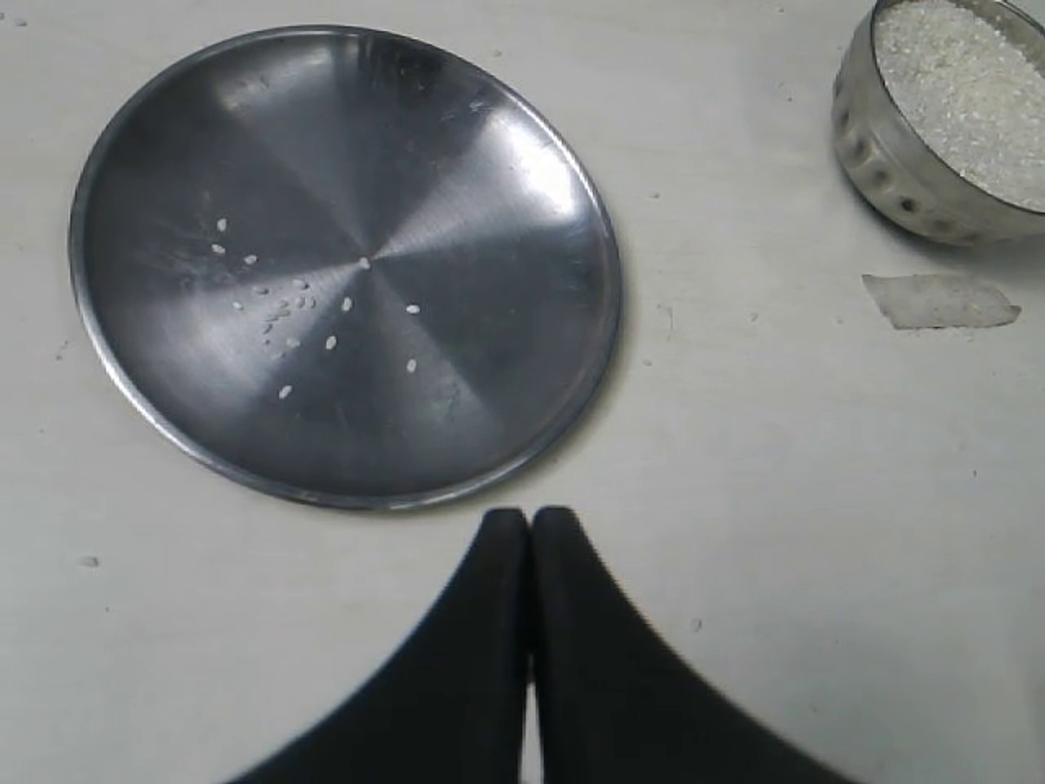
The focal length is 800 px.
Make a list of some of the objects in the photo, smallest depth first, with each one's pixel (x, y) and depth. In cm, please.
1. round metal plate: [338, 267], 30.5 cm
2. metal bowl: [880, 152], 35.8 cm

